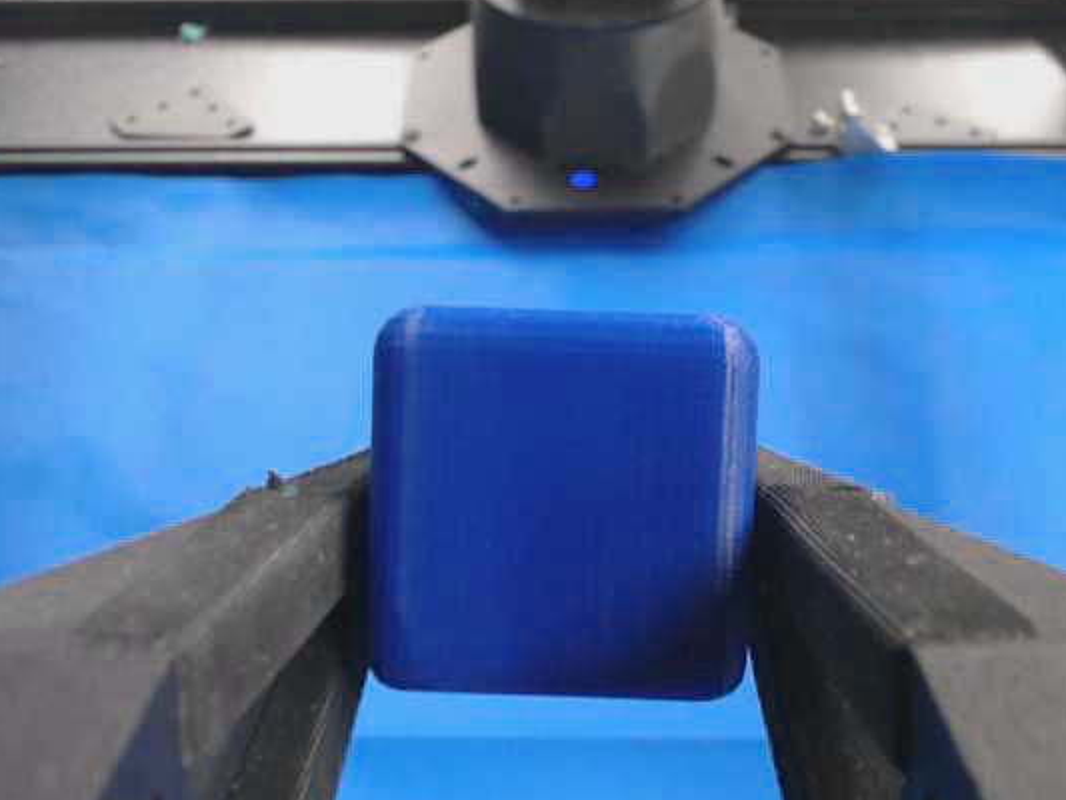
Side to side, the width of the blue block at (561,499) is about 4.2 cm.
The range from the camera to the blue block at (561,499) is 13.7 cm.
